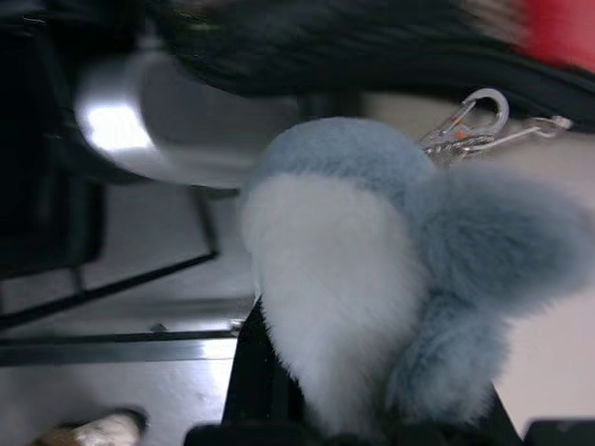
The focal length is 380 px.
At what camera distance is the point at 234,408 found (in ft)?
0.20

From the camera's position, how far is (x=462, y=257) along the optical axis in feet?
0.19

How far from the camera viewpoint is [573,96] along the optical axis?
0.428ft

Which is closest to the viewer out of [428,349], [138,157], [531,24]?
[428,349]

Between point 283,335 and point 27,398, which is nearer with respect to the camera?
point 283,335

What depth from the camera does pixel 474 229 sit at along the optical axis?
5.6 cm

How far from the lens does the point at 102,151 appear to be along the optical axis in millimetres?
218

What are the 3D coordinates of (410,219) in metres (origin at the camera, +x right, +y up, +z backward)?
(0.019, 0.001, -0.062)

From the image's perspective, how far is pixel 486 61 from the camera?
128mm

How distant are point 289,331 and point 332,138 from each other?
0.04 meters

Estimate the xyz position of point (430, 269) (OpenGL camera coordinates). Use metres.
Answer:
(0.021, -0.007, -0.059)

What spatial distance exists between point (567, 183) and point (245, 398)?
144 millimetres

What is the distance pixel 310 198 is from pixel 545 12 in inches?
4.72

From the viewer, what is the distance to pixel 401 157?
0.224 ft

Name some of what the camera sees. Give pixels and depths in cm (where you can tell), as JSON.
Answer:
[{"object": "fluffy grey-and-white plush keychain", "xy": [372, 280], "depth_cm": 5.8}, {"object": "metal clip", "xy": [479, 117]}]

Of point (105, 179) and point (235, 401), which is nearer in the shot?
point (235, 401)

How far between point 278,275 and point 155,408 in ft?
3.13

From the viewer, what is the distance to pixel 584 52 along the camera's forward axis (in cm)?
12.4
